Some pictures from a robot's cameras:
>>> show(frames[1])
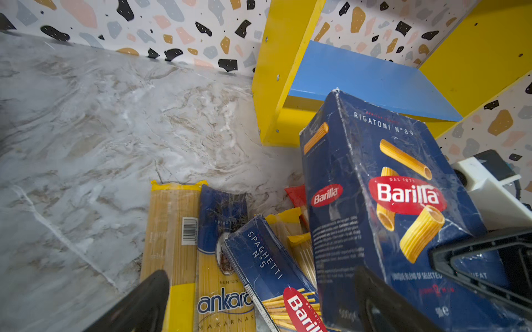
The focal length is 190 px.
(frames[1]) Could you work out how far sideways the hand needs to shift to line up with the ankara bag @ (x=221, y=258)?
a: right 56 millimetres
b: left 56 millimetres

b

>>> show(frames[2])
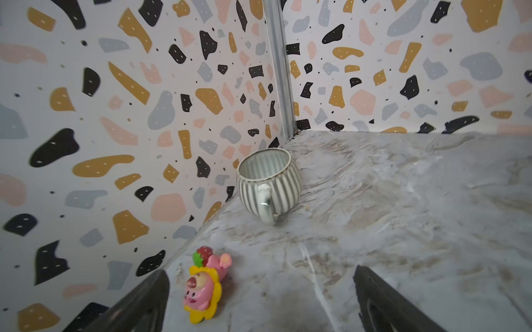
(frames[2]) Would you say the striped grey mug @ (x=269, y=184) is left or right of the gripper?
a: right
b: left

a

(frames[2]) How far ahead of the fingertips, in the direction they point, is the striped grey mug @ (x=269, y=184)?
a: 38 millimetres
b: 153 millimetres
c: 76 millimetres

b

